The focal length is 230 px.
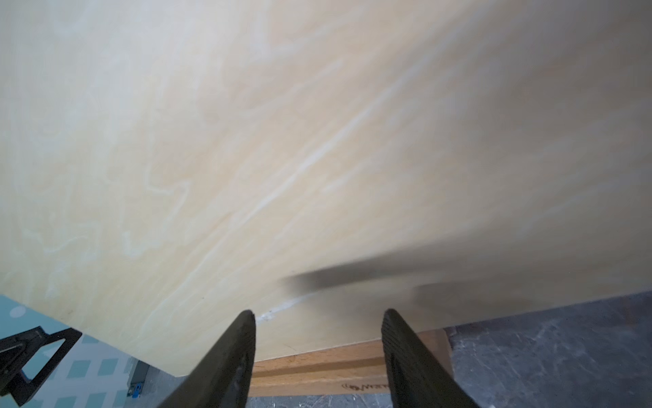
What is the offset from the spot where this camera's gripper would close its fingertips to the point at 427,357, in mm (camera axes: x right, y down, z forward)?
(34, -3, -22)

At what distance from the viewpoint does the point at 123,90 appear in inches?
2.88

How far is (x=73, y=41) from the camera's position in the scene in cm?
6.6

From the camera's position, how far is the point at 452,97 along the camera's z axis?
0.202 feet

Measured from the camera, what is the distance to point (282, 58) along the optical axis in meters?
0.060

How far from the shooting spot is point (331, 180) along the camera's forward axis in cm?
8.0

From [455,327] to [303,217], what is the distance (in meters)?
0.136

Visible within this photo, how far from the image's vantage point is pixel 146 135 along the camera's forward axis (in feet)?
0.268

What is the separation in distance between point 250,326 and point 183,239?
56 millimetres

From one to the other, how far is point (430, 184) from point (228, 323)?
162 mm

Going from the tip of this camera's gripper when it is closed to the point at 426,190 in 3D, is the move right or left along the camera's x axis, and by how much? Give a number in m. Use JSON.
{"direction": "right", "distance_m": 0.036}

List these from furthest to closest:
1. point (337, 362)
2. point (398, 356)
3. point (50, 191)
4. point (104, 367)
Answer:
point (104, 367) > point (337, 362) > point (50, 191) > point (398, 356)

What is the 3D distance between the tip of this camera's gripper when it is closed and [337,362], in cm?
8.6

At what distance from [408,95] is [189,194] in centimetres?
8.8

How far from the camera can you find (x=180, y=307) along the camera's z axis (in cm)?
16.0

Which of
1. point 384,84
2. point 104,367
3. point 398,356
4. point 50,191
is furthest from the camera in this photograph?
point 104,367

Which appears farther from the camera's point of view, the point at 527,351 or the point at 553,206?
the point at 527,351

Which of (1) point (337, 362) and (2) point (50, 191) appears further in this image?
(1) point (337, 362)

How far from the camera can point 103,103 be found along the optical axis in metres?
0.077

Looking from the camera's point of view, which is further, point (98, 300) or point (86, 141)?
point (98, 300)

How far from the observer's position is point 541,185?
0.073m

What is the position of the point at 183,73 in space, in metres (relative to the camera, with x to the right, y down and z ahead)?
(-0.040, -0.034, 0.067)

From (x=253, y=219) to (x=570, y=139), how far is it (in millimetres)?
107

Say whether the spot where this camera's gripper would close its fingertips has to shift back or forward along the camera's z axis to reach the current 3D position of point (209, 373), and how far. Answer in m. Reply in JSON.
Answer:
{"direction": "back", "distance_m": 0.030}

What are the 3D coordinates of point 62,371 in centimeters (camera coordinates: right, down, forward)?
(-54.4, 34.1, 48.0)

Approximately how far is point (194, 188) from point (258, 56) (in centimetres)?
5.6

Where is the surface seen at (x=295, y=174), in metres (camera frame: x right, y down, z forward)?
(-0.009, -0.008, 0.081)
